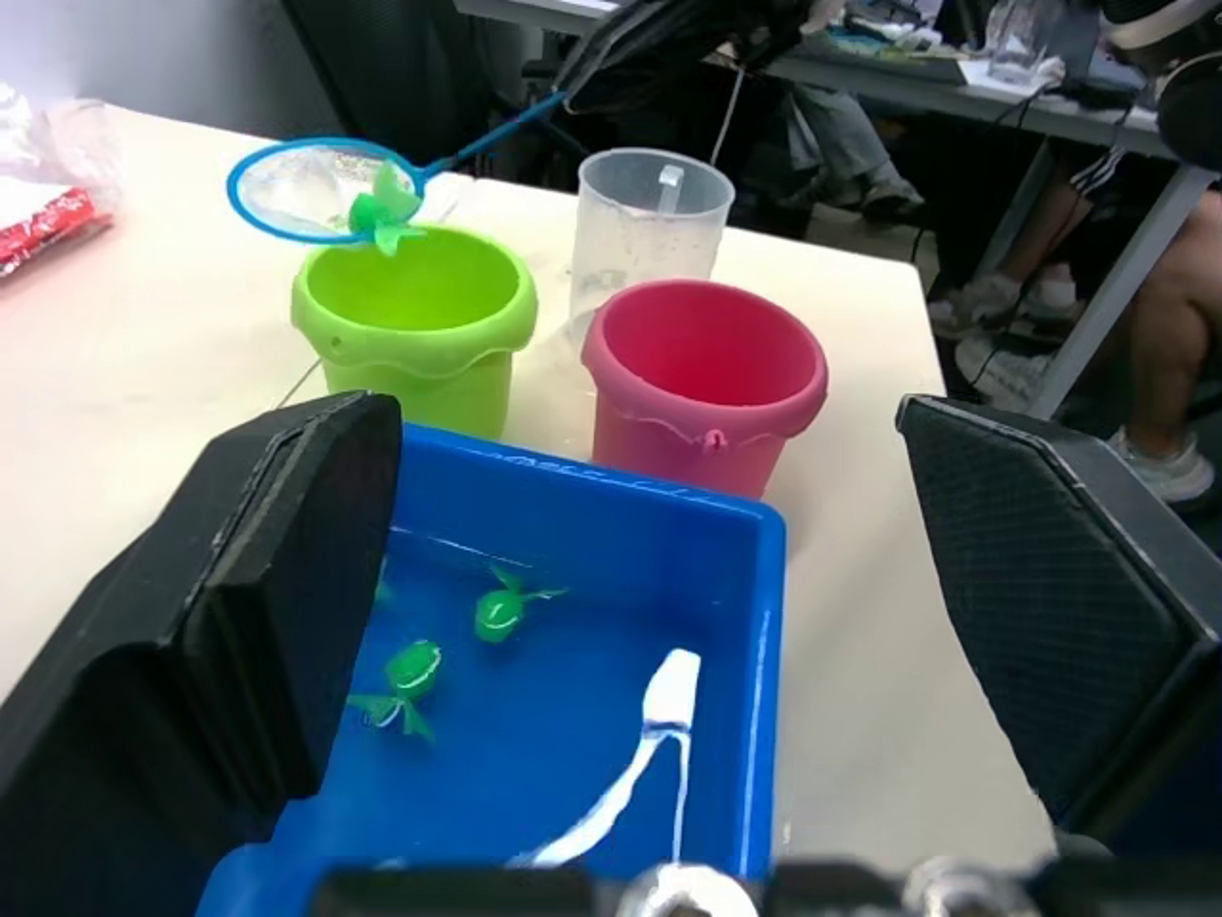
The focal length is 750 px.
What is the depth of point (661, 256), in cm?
46.0
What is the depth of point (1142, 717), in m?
0.060
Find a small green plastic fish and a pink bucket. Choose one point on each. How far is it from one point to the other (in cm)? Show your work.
Small green plastic fish: at (503, 610), depth ≈ 30.2 cm
Pink bucket: at (669, 333), depth ≈ 39.2 cm
Gap in the image plane ≈ 14.6 cm
Depth gap = 39.2 − 30.2 = 9.0 cm
Total distance = √(gap in the image plane² + depth gap²) = √(14.6² + 9.0²) = 17.2 cm
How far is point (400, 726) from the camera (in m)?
0.274
